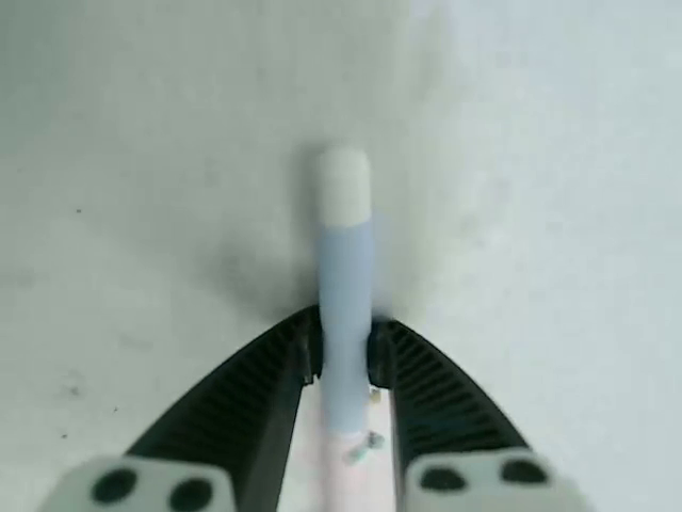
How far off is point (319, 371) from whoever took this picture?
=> It's 13.2 centimeters away.
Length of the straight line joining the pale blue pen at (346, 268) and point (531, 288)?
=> approx 5.0 centimeters
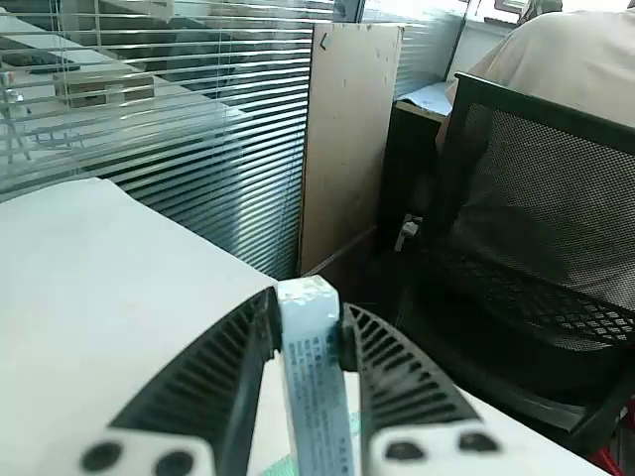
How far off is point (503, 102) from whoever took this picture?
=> It's 67.4 centimeters away.
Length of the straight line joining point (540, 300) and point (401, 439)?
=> approx 81.7 centimeters
